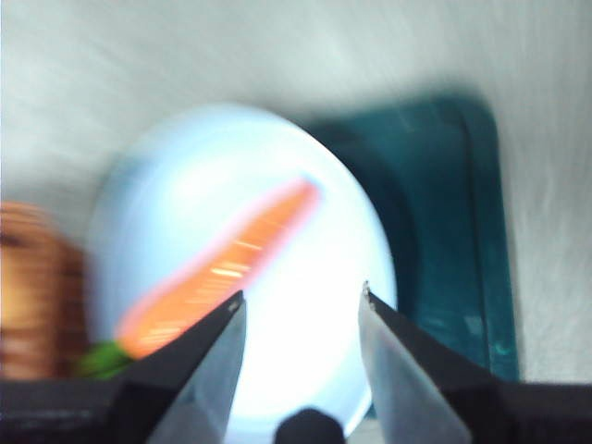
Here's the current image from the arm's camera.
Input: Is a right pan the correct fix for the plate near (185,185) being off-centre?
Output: no
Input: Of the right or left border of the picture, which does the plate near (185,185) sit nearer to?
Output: left
